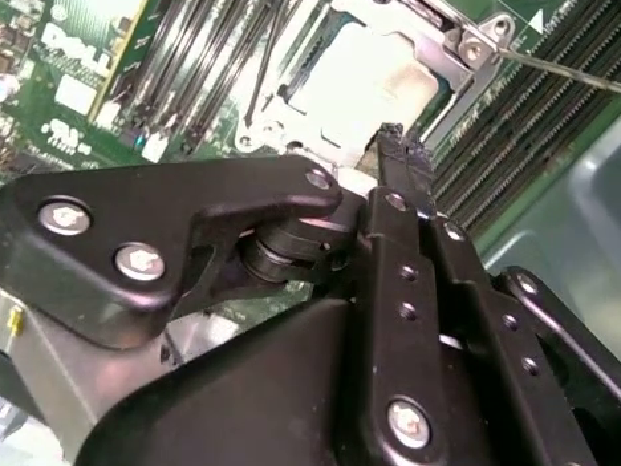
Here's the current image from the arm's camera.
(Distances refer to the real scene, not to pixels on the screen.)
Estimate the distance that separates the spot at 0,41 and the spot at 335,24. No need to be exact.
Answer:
128 millimetres.
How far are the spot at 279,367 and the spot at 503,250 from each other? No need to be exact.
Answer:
184 millimetres.
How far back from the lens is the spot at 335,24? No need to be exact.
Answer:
185 millimetres.
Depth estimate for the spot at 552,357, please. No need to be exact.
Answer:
103 millimetres.
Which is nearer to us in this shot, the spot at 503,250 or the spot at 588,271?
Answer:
The spot at 588,271.
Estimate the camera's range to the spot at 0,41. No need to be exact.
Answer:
204 millimetres.
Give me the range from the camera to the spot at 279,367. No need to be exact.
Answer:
72 millimetres.
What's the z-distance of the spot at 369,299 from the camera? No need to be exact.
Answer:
82 millimetres.
